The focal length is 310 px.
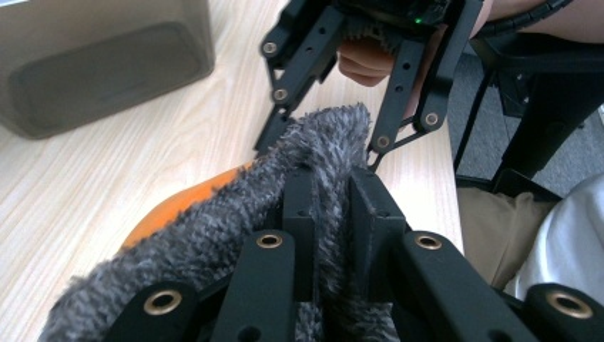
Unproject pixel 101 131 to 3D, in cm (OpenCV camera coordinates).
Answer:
(-18.7, -3.7, 28.8)

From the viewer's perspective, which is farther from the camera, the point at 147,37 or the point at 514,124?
the point at 514,124

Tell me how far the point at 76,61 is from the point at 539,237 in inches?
18.43

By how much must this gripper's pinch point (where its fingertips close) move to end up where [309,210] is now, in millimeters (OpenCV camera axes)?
(-8, 2, -36)

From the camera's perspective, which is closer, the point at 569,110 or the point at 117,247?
the point at 117,247

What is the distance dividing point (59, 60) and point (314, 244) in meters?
0.263

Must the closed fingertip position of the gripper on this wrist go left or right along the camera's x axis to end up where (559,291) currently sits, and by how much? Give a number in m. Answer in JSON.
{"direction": "right", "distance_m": 0.038}

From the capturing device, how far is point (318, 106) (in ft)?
1.029

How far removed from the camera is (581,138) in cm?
118.2

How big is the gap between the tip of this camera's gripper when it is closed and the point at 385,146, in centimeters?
4.0

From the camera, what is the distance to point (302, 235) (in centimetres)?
7.5

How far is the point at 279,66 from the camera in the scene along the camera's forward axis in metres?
0.152

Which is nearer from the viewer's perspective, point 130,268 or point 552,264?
point 130,268

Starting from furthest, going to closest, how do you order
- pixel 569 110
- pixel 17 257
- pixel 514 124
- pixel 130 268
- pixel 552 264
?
pixel 514 124, pixel 569 110, pixel 552 264, pixel 17 257, pixel 130 268

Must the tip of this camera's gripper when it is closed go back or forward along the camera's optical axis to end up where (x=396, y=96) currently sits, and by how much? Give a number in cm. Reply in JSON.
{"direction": "forward", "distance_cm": 1.8}

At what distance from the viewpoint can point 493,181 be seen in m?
0.501

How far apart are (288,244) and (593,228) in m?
0.367

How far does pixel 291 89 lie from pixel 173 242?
0.283ft

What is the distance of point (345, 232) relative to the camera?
9.2 cm

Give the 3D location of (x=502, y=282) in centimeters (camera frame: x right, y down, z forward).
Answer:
(21.8, 12.2, 33.5)

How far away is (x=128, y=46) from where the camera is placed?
0.834 feet

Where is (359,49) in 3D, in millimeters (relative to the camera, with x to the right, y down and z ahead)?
(33, -70, 176)

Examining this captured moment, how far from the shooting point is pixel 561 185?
106.8 centimetres

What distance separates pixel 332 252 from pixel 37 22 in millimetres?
253

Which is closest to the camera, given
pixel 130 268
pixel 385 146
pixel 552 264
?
pixel 130 268

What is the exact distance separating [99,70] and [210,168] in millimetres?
122

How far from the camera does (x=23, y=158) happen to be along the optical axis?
269mm
